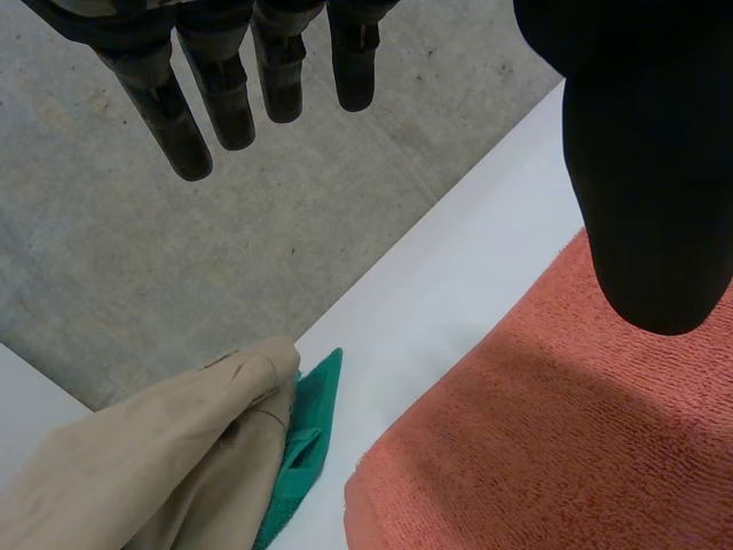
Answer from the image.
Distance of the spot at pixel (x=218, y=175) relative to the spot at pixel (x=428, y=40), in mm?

360 mm

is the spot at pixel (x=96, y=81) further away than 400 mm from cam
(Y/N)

Y

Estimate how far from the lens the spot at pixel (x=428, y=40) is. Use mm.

648 mm

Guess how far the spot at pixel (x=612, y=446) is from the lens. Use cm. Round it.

18 cm

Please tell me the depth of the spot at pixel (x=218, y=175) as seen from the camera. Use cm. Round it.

62 cm

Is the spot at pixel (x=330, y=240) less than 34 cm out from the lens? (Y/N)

N

